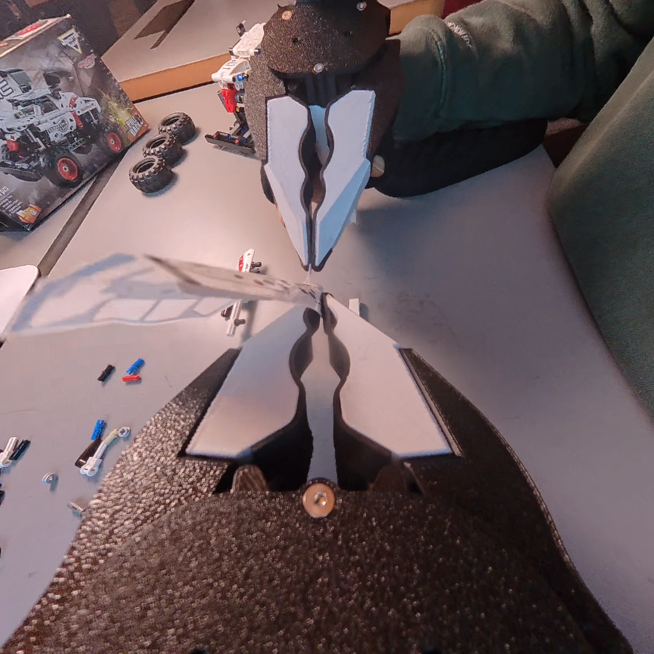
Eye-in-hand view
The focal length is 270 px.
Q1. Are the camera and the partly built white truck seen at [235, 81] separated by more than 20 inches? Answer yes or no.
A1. no

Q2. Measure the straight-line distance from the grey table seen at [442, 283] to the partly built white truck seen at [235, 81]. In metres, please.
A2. about 0.36 metres

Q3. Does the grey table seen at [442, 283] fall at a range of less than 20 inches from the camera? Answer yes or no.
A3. yes

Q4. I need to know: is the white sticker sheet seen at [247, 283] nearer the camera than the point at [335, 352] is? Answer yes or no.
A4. yes

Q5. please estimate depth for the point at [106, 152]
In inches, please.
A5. about 18 inches

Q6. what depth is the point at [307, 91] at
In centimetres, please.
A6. about 17 centimetres

